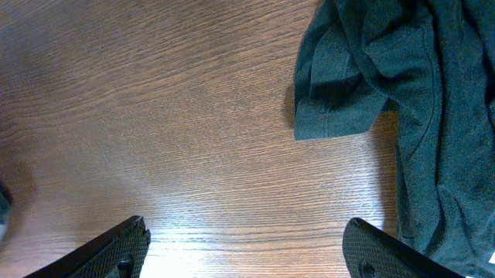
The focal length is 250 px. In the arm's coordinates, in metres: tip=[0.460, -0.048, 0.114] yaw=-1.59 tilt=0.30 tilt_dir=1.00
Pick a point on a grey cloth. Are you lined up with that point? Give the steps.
Grey cloth: at (399, 53)
Going straight down, the gripper lands at: (283, 142)
Error right in the image ≈ 0.065 m
Error up in the image ≈ 0.067 m
Image right, in the arm's axes = (cos(yaw), sin(yaw)) = (cos(-1.59), sin(-1.59)) = (-0.019, -1.000)
Image up, in the arm's axes = (-sin(yaw), cos(yaw)) = (1.000, -0.019)
Move = error right × image right + error up × image up = 0.065 × (-0.019, -1.000) + 0.067 × (1.000, -0.019) = (0.066, -0.066) m
Goal = tip + move = (0.460, -0.048) + (0.066, -0.066) = (0.526, -0.114) m
Distance to move = √(0.066² + (-0.066)²) = 0.093 m
Lined up (within 0.02 m)? 0.093 ≥ 0.02, so no
